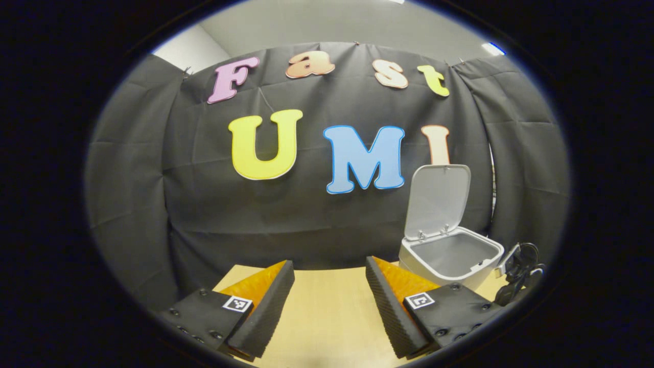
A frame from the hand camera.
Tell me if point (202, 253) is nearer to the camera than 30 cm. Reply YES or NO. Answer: NO
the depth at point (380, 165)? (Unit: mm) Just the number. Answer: 582
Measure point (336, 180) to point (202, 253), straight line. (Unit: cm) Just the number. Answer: 82.8
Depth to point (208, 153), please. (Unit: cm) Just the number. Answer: 58.1
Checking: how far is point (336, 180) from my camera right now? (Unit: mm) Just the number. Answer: 587
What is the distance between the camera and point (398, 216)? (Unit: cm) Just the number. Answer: 61.4
